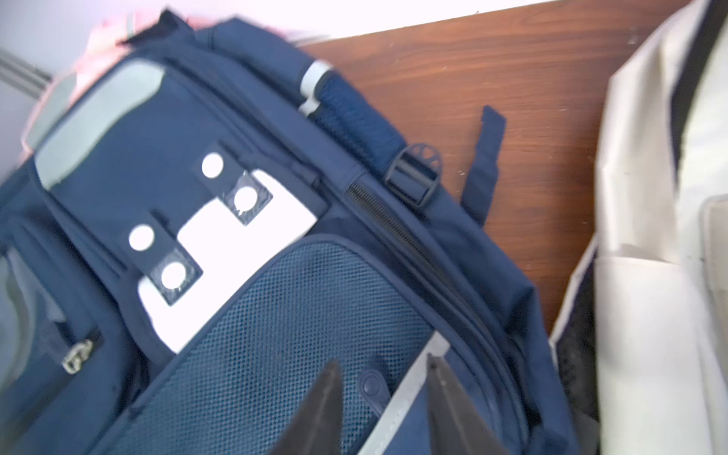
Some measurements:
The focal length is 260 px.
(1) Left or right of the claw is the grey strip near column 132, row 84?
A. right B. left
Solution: B
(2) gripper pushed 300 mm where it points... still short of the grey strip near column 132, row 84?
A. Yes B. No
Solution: B
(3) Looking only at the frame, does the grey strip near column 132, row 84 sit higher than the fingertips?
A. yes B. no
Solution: A
